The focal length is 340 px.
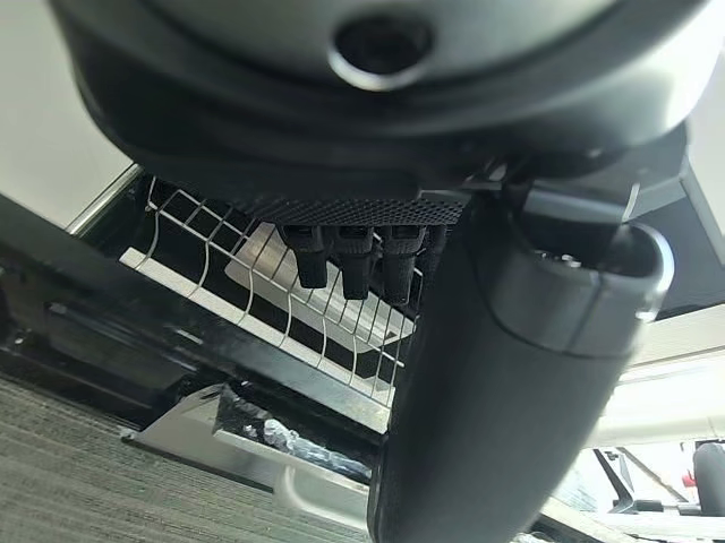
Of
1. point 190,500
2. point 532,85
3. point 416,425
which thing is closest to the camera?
point 532,85

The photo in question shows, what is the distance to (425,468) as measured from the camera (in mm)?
68

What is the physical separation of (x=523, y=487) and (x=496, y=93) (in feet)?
0.223

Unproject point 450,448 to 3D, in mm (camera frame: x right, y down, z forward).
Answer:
(13, 30, 64)

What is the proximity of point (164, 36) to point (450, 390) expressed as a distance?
0.222 feet

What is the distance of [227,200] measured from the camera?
0.070m

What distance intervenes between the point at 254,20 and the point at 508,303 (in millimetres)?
50

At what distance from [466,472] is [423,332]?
0.027 meters

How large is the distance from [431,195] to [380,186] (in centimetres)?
2.3

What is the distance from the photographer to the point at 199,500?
0.577 m

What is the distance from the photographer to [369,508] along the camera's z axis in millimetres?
95

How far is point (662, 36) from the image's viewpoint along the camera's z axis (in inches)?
1.61

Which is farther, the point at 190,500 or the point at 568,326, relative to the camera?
the point at 190,500

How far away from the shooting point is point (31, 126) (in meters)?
0.158

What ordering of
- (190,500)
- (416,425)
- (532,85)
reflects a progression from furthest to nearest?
(190,500), (416,425), (532,85)

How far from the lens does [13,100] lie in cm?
15.7

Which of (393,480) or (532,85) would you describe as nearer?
(532,85)

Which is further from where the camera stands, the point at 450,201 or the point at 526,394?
the point at 450,201

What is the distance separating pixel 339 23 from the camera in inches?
1.67

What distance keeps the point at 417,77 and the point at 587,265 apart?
3.7 cm

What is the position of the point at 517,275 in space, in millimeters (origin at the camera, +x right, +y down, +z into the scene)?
(19, -2, 49)

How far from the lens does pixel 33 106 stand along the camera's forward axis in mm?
160

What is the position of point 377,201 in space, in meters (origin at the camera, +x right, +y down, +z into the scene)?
(0.000, -0.021, 0.085)
